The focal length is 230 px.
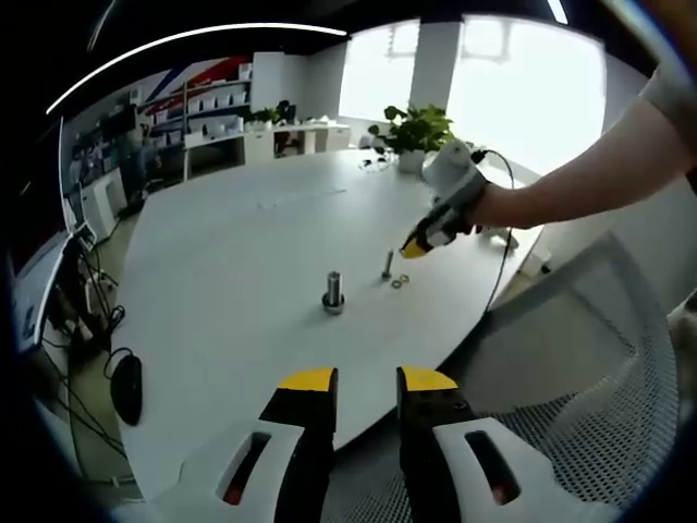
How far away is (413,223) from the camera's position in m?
0.611

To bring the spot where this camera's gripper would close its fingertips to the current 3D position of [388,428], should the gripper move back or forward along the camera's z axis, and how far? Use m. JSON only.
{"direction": "forward", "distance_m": 0.104}

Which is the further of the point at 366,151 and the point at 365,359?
the point at 366,151

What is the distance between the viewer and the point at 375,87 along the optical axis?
319.1cm

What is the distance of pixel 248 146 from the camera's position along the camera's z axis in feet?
7.976

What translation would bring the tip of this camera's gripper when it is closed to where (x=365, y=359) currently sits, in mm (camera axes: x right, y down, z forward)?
(6, 73, 168)

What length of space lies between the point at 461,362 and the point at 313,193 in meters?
0.637

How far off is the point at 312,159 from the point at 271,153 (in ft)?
6.895

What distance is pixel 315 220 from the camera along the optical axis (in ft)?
1.868

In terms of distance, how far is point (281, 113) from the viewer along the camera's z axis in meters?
3.085

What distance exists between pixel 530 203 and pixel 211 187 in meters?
0.978

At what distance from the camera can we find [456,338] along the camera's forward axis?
1.078 ft

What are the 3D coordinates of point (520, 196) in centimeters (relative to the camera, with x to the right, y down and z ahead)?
(19.9, -8.8, 23.4)

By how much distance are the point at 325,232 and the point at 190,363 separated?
1.292 ft

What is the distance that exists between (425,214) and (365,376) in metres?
0.535

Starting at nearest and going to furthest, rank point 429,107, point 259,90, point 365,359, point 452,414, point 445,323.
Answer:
1. point 452,414
2. point 365,359
3. point 445,323
4. point 429,107
5. point 259,90

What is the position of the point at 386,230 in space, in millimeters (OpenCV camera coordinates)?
(57, -88, 563)

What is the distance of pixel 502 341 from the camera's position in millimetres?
321

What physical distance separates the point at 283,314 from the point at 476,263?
1.402ft

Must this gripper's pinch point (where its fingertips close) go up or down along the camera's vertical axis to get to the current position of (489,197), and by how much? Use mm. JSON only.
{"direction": "up", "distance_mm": 139}

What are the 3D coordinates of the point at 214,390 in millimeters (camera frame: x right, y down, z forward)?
(-191, 160, 219)

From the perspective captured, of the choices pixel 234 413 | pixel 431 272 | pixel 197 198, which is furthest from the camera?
pixel 197 198

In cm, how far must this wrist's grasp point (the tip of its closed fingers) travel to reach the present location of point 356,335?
20.4

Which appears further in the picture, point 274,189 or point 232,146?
point 232,146

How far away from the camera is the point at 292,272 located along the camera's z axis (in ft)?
1.341

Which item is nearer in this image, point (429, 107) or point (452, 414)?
point (452, 414)

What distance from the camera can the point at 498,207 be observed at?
25.4cm
